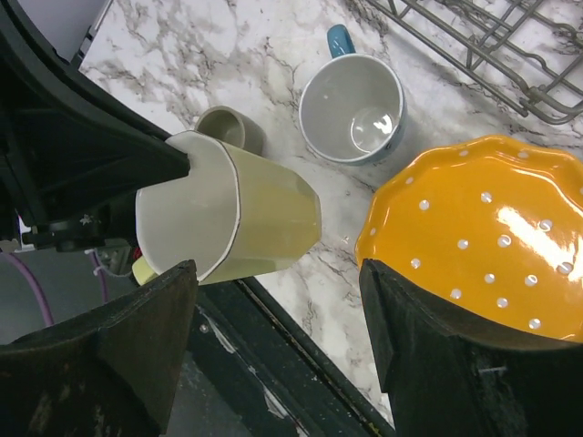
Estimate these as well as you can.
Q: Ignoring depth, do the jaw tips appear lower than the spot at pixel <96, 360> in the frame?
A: No
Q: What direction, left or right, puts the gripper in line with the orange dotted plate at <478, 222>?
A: Right
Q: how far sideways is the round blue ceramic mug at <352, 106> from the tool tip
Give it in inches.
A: Right 2.5 in
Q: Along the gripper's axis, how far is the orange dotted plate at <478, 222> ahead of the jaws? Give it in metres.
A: ~0.104 m
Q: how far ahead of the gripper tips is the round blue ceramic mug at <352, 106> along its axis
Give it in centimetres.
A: ~22.6 cm
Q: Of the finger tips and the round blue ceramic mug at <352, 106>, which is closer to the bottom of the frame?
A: The finger tips
